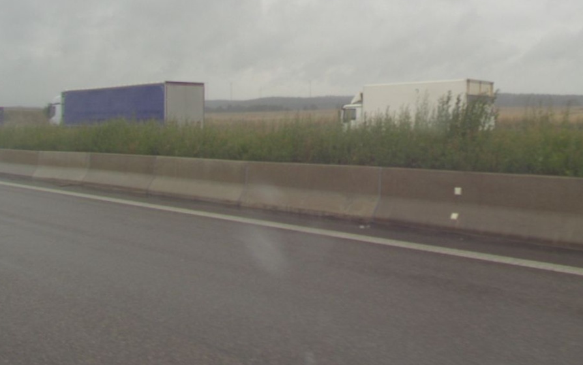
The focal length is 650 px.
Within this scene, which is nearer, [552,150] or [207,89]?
[552,150]

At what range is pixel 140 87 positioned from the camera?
39488mm

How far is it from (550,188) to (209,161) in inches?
307

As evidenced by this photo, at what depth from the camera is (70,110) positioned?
46691 millimetres

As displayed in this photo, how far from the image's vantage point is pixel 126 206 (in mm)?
13269

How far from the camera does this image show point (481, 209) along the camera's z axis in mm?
8637

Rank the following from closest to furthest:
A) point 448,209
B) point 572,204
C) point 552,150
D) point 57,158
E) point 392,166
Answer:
point 572,204
point 552,150
point 448,209
point 392,166
point 57,158

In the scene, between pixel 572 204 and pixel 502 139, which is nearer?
pixel 572 204

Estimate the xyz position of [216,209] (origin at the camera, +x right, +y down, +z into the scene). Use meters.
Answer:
(-1.44, 0.48, 13.15)

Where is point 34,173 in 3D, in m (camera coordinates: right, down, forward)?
(-7.66, -0.32, 20.76)

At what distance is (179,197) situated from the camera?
14.2 meters

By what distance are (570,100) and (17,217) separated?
928 centimetres

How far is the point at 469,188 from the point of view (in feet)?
28.9

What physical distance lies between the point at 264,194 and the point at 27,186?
9.87 metres

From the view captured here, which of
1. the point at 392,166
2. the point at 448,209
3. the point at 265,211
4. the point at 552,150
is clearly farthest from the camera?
the point at 265,211

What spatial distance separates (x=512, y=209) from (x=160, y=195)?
28.5 feet

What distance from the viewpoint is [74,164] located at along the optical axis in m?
18.8

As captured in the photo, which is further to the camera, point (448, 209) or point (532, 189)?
point (448, 209)

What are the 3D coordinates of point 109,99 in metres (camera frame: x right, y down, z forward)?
(-11.40, -5.17, 42.57)

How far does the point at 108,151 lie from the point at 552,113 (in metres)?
12.0

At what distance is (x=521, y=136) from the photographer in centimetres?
933

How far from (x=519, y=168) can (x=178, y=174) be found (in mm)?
8313

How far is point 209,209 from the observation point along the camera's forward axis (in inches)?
519
